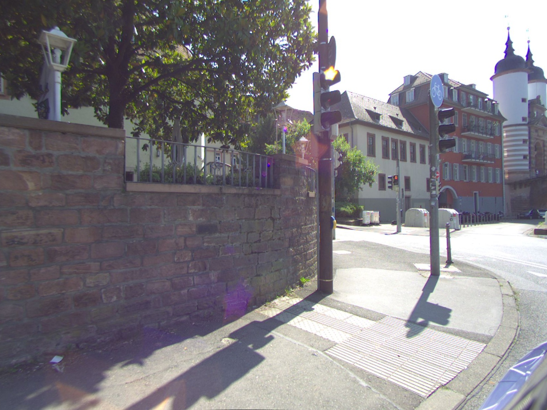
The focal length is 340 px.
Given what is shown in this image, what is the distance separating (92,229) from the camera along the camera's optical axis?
9.92 ft

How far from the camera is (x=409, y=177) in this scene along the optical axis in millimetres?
40611

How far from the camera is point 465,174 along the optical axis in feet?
164

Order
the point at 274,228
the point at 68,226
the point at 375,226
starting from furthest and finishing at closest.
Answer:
1. the point at 375,226
2. the point at 274,228
3. the point at 68,226

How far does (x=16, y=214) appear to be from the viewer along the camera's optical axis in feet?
8.53

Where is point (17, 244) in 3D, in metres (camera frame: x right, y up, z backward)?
(-2.07, -0.30, -2.59)

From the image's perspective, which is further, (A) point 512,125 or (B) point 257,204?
(A) point 512,125

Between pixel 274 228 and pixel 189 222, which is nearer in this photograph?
pixel 189 222

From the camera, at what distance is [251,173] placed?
4674 millimetres

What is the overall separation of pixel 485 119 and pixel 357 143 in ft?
105

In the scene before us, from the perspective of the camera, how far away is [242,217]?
14.0 ft

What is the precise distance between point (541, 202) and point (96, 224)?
248 ft

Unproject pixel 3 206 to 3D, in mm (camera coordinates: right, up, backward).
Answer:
(-2135, -14, -2538)

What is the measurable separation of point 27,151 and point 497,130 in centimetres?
6612

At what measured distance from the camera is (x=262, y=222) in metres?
4.55

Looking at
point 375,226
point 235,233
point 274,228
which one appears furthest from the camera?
point 375,226

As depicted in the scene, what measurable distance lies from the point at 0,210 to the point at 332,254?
7390 mm

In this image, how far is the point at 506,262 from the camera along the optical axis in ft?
30.1

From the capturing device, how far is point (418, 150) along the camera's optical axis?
42.2m

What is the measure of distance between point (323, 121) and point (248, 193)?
5.06ft

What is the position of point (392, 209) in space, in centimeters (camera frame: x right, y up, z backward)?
(1283, -47, -3780)

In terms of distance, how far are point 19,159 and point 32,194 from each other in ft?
0.93

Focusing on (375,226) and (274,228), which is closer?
(274,228)
